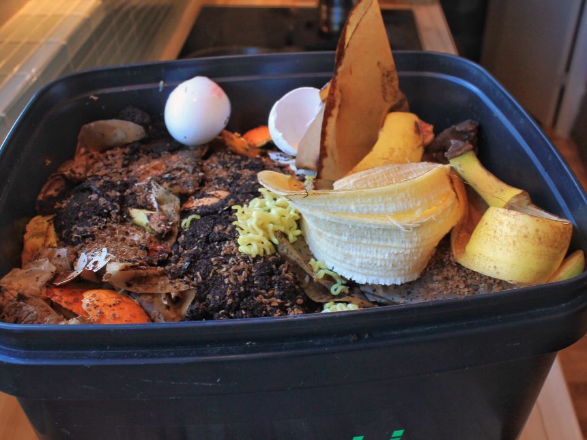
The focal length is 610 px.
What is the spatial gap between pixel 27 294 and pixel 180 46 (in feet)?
2.56

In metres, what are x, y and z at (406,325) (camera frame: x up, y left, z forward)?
(-0.05, -0.06, 0.31)

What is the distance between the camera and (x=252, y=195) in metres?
0.51

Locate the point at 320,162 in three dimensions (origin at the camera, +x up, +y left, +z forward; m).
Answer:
(0.05, -0.02, 0.50)

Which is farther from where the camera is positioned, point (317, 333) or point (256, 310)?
point (256, 310)

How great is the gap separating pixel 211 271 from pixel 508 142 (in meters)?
0.27

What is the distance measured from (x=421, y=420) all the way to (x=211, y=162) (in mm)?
320

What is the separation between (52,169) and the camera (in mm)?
528

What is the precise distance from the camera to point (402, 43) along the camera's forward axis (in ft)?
3.36

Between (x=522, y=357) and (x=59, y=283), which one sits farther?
(x=59, y=283)

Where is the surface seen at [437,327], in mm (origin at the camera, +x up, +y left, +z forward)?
(-56, -75, 317)

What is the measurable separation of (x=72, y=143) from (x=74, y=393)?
309 millimetres

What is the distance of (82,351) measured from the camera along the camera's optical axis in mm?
304

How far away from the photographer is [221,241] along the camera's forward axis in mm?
460

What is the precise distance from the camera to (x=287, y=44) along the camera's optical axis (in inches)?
43.6

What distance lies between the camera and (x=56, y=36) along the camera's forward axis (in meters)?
0.71

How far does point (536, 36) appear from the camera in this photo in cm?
174

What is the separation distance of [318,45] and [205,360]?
868mm

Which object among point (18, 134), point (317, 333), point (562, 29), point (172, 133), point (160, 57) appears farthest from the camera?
point (562, 29)

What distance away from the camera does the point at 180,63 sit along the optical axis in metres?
0.59

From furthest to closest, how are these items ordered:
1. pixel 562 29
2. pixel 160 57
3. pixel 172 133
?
1. pixel 562 29
2. pixel 160 57
3. pixel 172 133

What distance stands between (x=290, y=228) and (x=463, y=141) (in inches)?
7.2

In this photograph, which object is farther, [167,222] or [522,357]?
[167,222]
